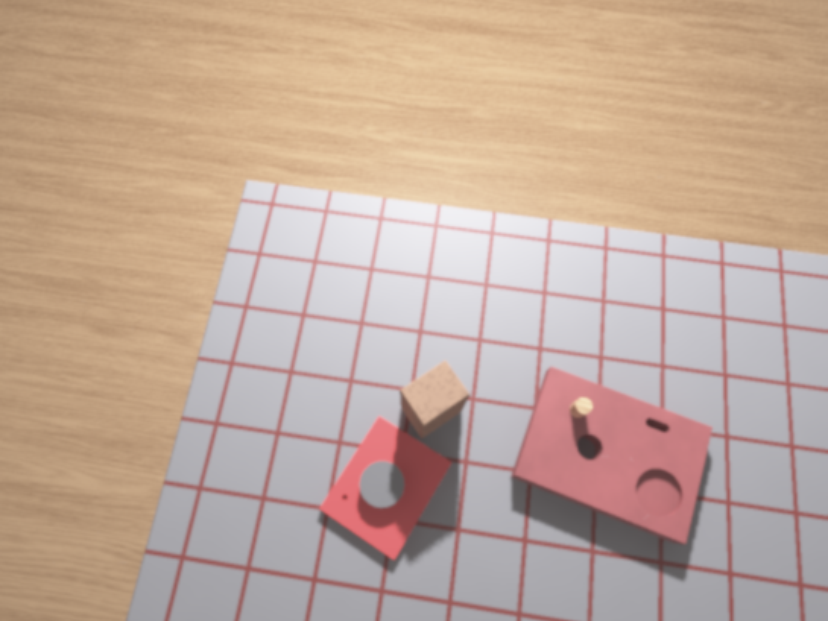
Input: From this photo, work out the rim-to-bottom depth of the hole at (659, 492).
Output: About 0.7 cm.
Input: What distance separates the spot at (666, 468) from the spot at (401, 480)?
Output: About 22.8 cm.
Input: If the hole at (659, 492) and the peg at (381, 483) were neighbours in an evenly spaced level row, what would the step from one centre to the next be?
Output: About 23.6 cm.
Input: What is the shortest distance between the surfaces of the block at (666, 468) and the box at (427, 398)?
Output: About 6.1 cm.
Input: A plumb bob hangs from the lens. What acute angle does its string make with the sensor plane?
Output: About 71 degrees.
